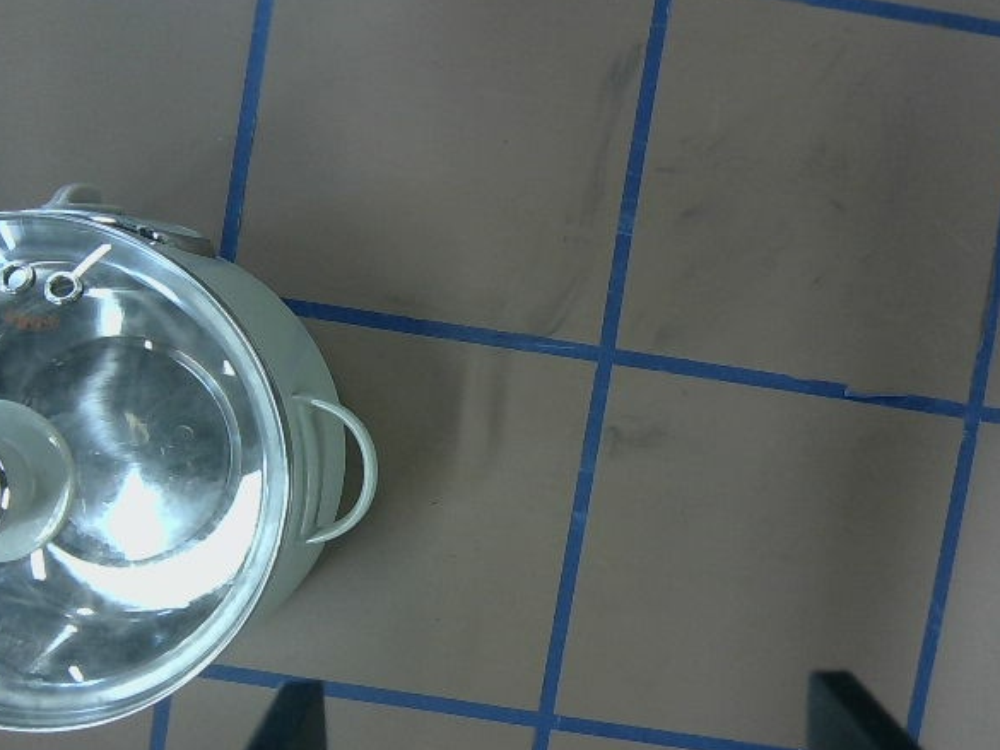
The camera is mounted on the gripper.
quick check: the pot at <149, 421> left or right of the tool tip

left

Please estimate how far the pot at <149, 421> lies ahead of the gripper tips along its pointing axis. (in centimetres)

27.9

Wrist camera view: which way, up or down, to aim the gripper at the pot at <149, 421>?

up

